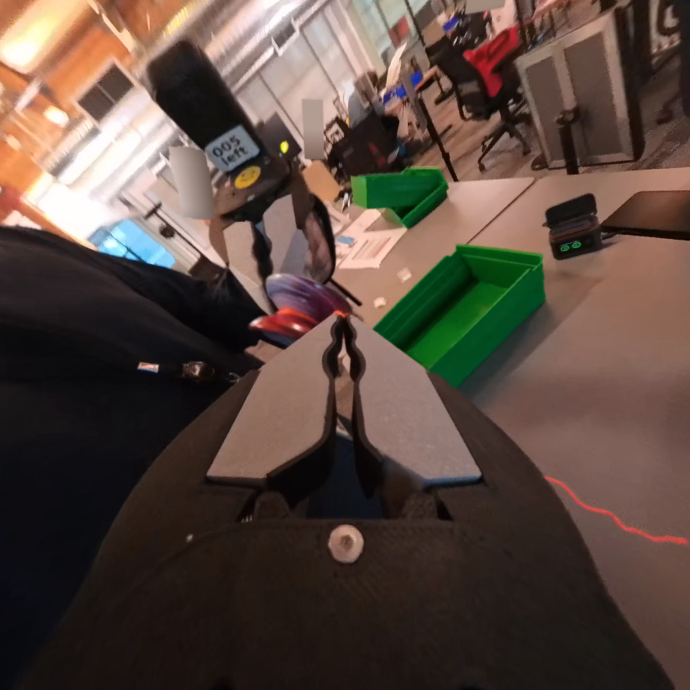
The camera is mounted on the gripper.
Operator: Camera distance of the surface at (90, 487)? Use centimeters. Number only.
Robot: 20.3
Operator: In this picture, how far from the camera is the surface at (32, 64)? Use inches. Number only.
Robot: 123.6
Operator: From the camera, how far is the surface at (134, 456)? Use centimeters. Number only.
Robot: 23.1
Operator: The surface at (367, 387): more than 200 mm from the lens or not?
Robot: no
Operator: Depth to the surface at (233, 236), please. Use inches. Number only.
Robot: 8.9
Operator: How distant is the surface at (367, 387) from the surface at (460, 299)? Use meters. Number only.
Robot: 0.671
